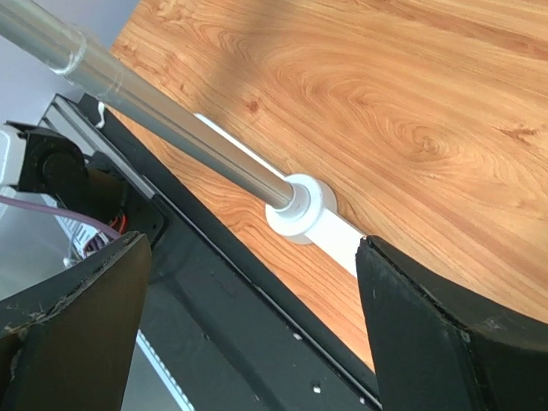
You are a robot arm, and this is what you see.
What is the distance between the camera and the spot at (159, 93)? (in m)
The depth is 0.274 meters.
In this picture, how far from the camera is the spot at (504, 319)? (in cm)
About 8.2 centimeters.
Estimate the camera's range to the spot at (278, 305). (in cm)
That's 42.9 centimeters.
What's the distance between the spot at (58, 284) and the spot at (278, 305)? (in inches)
Straight line: 13.5 inches.
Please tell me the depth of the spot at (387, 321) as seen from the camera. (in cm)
Around 11.4 centimeters.
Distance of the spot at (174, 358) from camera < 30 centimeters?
No
